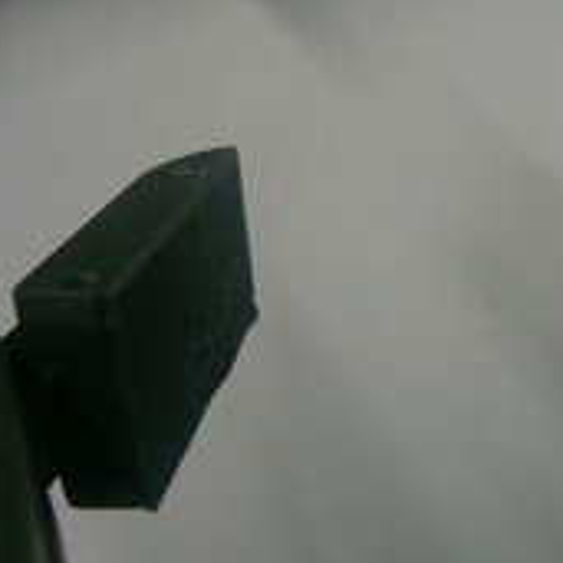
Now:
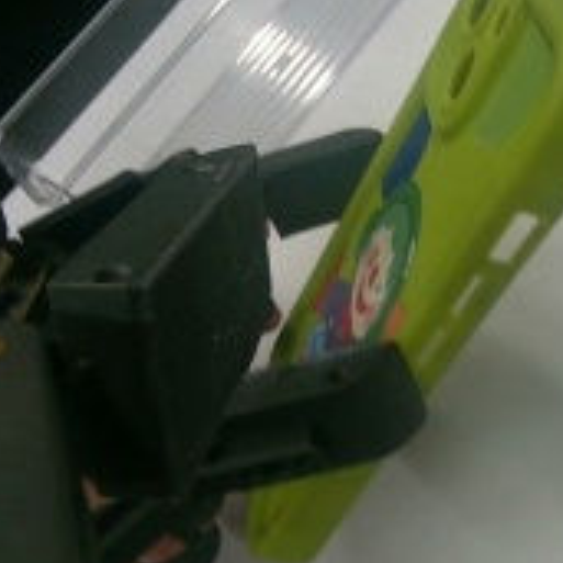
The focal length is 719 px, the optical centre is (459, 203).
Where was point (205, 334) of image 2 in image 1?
on the gripper
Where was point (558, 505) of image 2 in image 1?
out of view
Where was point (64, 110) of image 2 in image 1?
out of view
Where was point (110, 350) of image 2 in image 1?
on the gripper
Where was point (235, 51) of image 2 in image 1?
out of view
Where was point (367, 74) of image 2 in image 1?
out of view
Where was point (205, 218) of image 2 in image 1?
on the gripper
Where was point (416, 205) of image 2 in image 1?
out of view
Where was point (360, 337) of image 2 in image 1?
out of view
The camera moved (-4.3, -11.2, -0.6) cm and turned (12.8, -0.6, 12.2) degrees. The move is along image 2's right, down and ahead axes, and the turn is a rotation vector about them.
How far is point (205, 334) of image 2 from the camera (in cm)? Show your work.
In image 1: it moves with the camera, so can't triangulate
Depth ≈ 8.0 cm
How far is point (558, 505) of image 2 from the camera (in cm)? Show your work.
In image 1: out of view, so can't triangulate
Depth ≈ 20.6 cm
